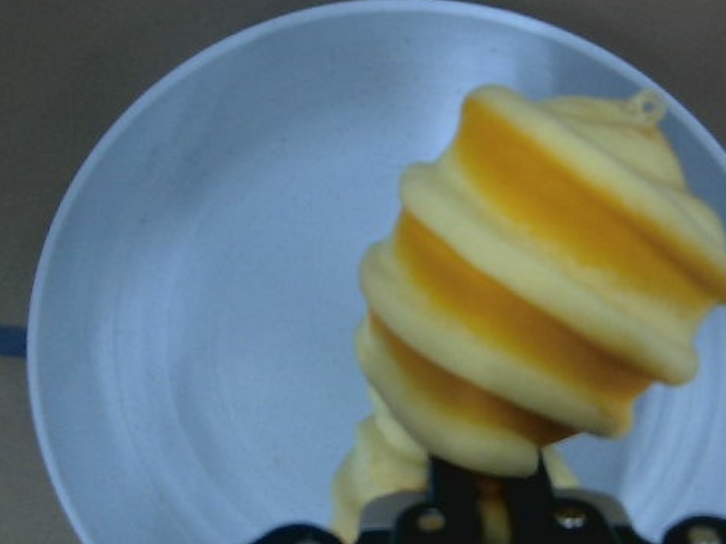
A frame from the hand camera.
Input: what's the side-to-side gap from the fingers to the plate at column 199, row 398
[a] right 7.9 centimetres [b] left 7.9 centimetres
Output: [b] left 7.9 centimetres
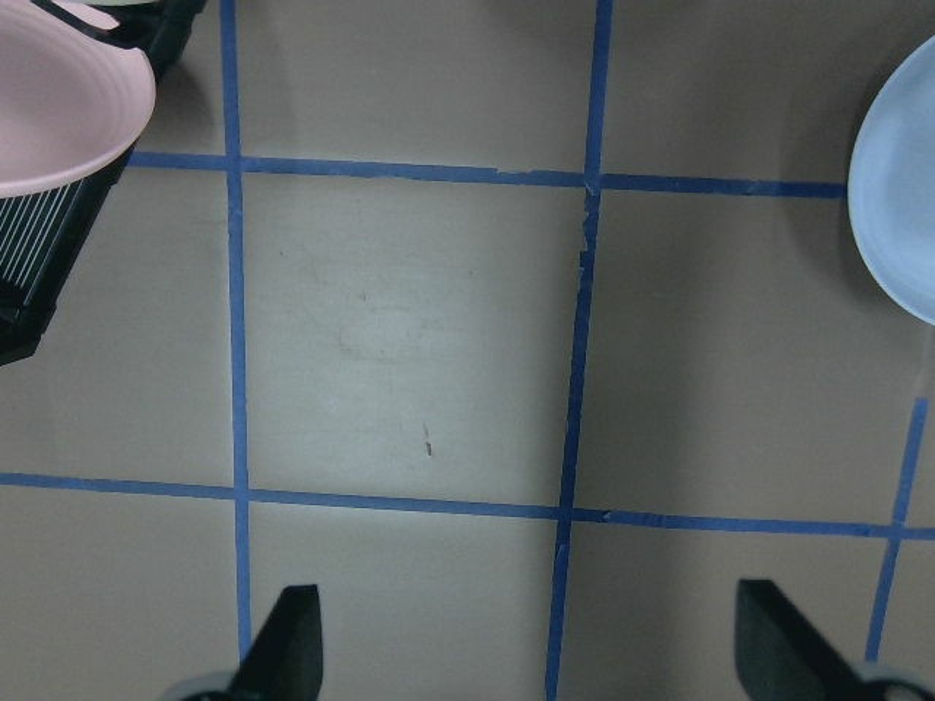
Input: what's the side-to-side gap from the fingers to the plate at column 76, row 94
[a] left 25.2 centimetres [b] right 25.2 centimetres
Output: [a] left 25.2 centimetres
